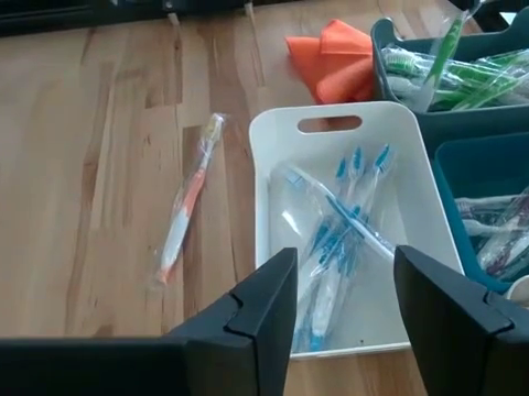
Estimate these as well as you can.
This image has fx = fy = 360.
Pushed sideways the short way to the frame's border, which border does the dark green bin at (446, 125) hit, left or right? right
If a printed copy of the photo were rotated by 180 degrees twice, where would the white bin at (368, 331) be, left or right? right
